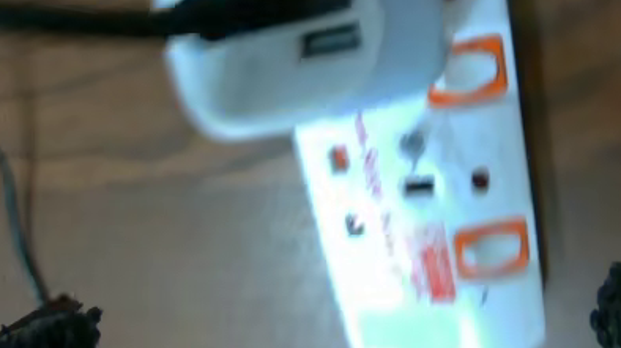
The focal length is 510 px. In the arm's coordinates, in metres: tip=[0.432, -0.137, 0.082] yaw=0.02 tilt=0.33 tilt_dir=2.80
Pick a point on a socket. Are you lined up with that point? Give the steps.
Socket: at (429, 186)
Where the gripper would land: (387, 192)
Error right in the image: about 0.012 m
Error up in the image: about 0.003 m
Image right, in the arm's axes = (cos(yaw), sin(yaw)) = (cos(0.02), sin(0.02)) = (1.000, 0.020)
Image up, in the arm's axes = (-sin(yaw), cos(yaw)) = (-0.020, 1.000)
Move = error right * image right + error up * image up = 0.012 * (1.000, 0.020) + 0.003 * (-0.020, 1.000) = (0.012, 0.003) m
Target = tip + move = (0.432, -0.137) + (0.012, 0.003) = (0.444, -0.134) m
Distance to move = sqrt(0.012^2 + 0.003^2) = 0.012 m
Lined up (within 0.02 m)? 0.012 < 0.02, so yes
